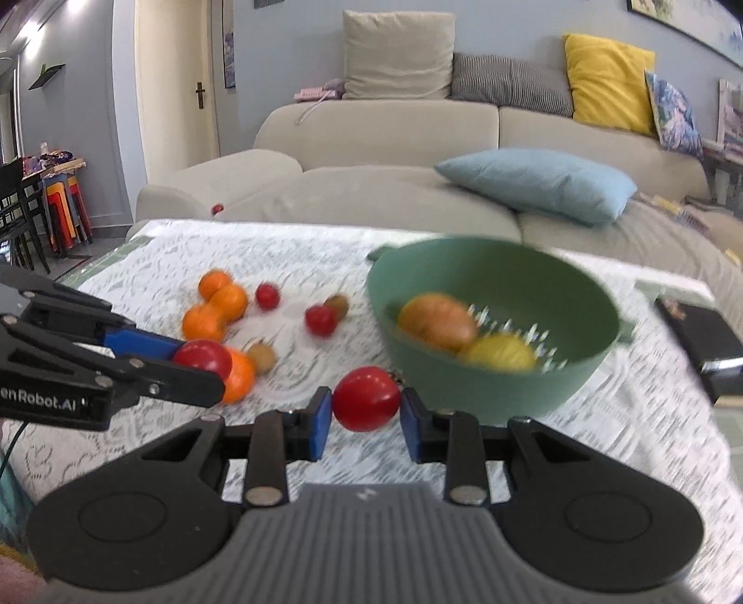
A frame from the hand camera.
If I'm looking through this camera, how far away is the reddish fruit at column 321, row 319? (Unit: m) Roughly 0.326 metres.
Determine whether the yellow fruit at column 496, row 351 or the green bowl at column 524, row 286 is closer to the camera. It looks like the yellow fruit is nearer.
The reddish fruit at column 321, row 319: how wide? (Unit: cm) 3.1 centimetres, roughly.
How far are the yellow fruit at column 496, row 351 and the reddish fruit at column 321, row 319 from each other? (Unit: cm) Around 17.0 centimetres, point to point.
